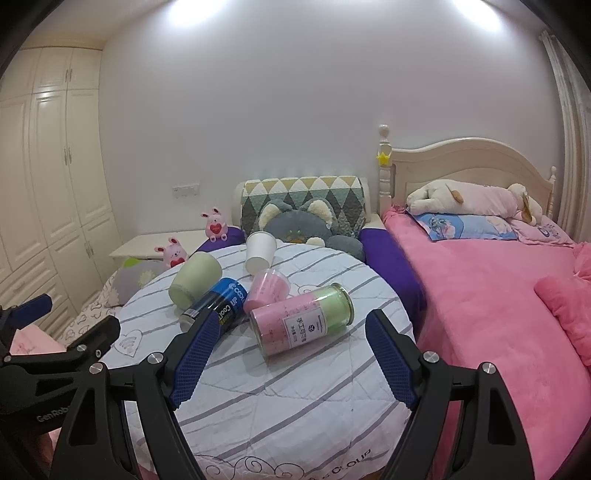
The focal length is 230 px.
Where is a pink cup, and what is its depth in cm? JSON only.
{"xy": [269, 287], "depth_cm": 34.6}
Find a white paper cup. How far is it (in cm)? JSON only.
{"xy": [261, 244], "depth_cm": 48.8}
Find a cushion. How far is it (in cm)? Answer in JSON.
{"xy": [440, 225], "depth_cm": 89.0}
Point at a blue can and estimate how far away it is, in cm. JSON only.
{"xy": [226, 297], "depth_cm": 33.1}
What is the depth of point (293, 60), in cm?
94.7
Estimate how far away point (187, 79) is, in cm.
104.7
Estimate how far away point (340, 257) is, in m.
0.52
